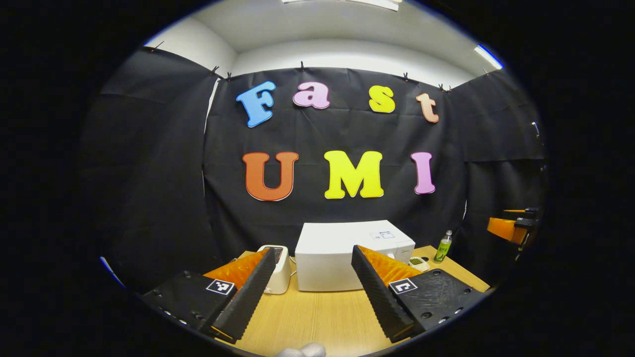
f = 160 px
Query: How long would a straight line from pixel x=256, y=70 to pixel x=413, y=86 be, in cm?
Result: 116.4
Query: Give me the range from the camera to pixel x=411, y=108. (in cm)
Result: 81.7
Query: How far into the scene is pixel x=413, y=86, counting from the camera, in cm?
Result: 81.2
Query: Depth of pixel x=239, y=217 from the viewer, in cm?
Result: 77.6
